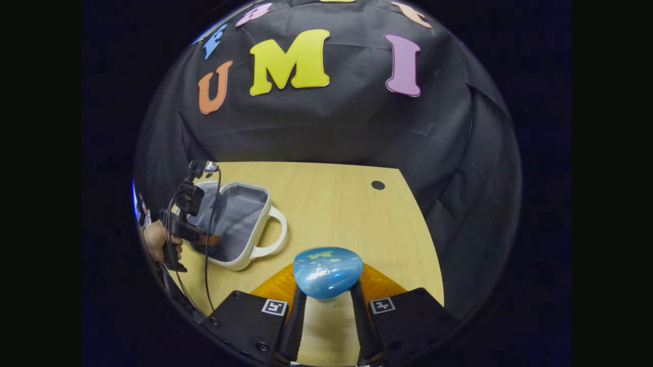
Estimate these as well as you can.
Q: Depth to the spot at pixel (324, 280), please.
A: 9.2 cm
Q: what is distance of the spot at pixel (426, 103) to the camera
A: 49.1 cm
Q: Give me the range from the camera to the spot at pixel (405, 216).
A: 47.4 cm
